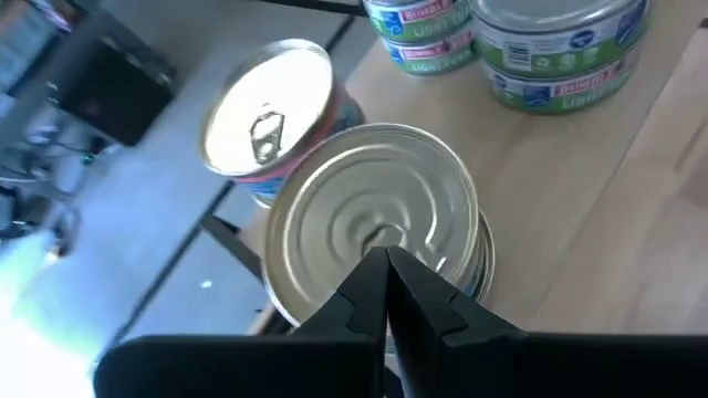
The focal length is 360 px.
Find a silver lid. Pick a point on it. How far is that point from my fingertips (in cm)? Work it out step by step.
Where the fingertips would meet: at (389, 265), depth ≈ 11.0 cm
Silver lid: at (269, 110), depth ≈ 18.5 cm
Ahead = object depth - fingertip depth = 18.5 - 11.0 = 7.5 cm
Right of the fingertips ≈ -5.5 cm
Down from the fingertips ≈ -6.7 cm
Straight-line distance = √(ahead² + right² + down²) = √(7.5² + (-5.5)² + (-6.7)²) = 11.5 cm
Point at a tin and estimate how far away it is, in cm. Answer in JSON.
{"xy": [544, 39], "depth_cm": 15.8}
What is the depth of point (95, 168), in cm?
254.3
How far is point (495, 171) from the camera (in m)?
0.21
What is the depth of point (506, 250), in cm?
18.7
